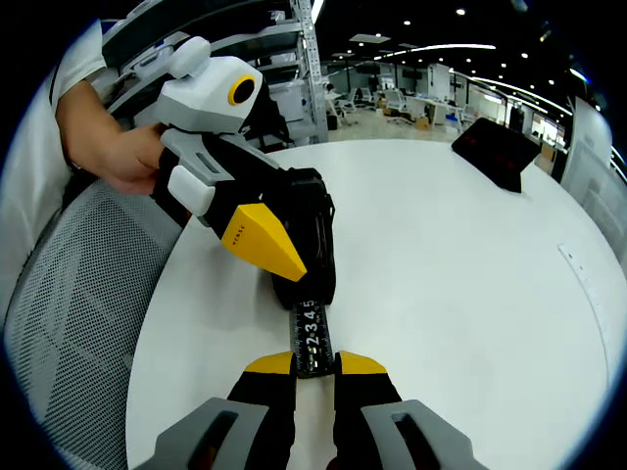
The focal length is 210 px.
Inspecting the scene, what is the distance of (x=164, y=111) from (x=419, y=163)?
41.6 cm

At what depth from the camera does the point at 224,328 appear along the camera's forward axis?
0.509 feet

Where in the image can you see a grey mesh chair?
(87, 295)

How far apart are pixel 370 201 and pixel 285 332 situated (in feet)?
0.655

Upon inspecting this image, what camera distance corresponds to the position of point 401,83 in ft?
12.699

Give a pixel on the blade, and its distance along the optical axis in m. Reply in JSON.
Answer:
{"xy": [311, 338], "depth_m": 0.118}

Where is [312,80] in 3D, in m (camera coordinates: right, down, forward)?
(-0.021, -0.774, 0.729)

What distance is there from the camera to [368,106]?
14.036 ft

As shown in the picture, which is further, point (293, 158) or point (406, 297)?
point (293, 158)

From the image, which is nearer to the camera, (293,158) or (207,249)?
(207,249)

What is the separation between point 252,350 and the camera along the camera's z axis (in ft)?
0.456

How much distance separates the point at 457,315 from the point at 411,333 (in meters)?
0.044

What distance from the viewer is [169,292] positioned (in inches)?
7.52

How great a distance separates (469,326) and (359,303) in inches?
3.85

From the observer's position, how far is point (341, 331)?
147mm

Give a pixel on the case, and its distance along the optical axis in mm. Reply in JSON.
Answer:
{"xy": [305, 236], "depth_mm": 142}

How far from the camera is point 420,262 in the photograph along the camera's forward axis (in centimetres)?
18.1

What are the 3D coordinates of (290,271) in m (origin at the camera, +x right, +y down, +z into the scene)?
(-0.017, 0.015, 0.131)

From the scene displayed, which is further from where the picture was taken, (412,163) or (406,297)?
(412,163)

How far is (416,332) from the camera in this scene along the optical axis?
0.134 metres
